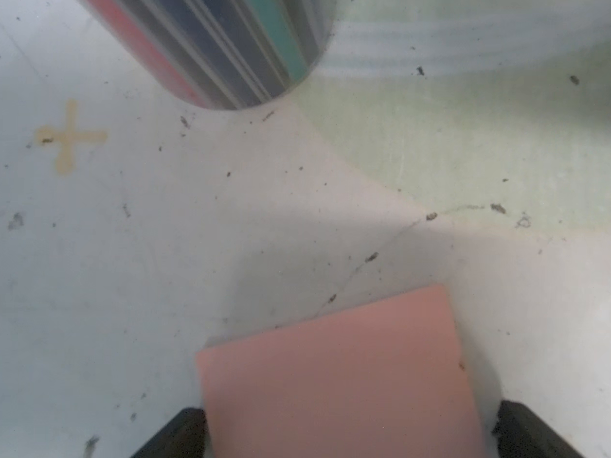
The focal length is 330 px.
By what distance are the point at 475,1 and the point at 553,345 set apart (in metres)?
0.11

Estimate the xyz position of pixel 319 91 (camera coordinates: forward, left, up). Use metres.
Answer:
(0.106, -0.005, 0.042)

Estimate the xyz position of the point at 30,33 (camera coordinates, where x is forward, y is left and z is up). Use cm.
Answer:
(12.4, 9.1, 6.2)

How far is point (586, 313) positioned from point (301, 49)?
0.11 metres

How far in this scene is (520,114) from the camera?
96 mm

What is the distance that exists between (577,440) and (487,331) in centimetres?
3.7

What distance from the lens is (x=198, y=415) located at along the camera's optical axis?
96mm

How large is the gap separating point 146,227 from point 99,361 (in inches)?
1.54

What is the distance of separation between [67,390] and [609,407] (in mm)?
158

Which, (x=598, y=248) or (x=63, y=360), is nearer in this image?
(x=598, y=248)

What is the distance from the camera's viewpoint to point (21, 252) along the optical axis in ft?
0.38

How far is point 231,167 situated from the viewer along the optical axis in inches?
4.25

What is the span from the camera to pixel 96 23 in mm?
121

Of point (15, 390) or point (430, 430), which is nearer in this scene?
point (430, 430)

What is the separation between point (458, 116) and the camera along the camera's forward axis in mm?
99

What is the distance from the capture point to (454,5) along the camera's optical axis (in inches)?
4.07

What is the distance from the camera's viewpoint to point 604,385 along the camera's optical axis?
0.274 feet

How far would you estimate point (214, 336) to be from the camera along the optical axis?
0.336ft

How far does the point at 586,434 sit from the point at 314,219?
9.8cm

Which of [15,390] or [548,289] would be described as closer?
[548,289]

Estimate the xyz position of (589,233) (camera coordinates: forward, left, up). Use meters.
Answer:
(0.089, -0.087, -0.001)
